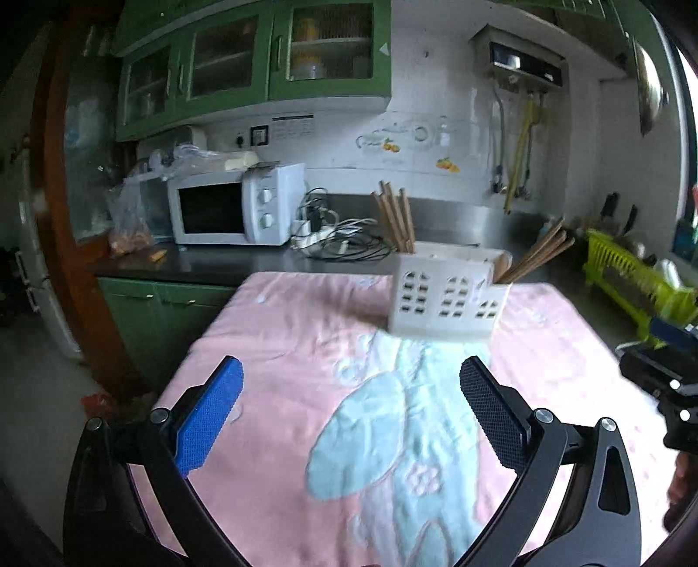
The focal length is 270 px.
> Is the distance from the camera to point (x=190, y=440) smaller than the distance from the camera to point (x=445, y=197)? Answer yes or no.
Yes
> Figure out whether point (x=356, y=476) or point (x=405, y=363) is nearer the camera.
point (x=356, y=476)
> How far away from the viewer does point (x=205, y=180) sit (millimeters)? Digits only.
727
